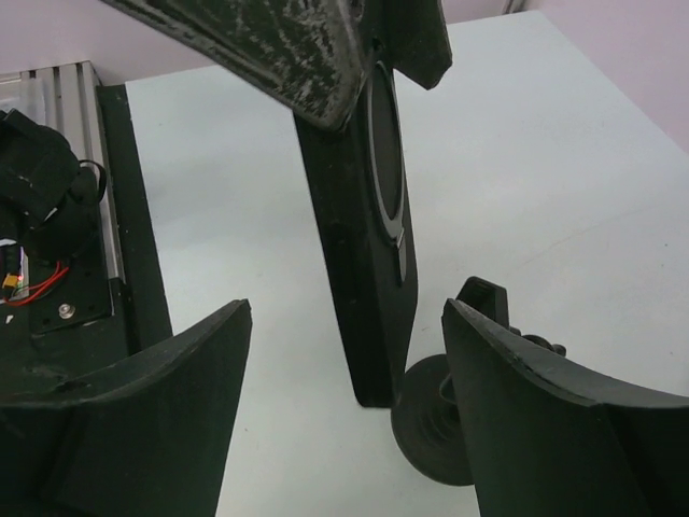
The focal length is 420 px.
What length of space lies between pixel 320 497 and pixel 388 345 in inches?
11.50

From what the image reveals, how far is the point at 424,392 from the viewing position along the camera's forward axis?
380mm

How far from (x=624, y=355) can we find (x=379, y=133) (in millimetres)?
428

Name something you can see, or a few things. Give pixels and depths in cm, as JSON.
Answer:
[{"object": "phone", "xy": [368, 247], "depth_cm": 9.8}]

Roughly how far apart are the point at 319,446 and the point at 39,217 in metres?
0.307

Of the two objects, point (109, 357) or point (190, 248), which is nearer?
point (109, 357)

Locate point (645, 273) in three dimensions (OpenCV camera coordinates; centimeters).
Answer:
(33.8, 1.3, 47.5)

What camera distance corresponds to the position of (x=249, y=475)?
0.352 m

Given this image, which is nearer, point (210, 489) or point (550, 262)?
point (210, 489)

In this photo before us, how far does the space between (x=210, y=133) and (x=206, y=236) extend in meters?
0.162

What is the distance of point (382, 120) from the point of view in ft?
0.410

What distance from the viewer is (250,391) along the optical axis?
38.7cm

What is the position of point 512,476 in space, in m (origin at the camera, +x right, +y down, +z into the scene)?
(0.034, 0.045, 0.087)

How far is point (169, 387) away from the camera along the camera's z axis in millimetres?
85

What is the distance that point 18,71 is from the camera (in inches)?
22.98

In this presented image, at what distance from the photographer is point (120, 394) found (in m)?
0.070

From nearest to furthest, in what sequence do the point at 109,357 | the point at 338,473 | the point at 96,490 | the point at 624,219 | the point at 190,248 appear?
the point at 96,490, the point at 338,473, the point at 109,357, the point at 190,248, the point at 624,219

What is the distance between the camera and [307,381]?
394 millimetres
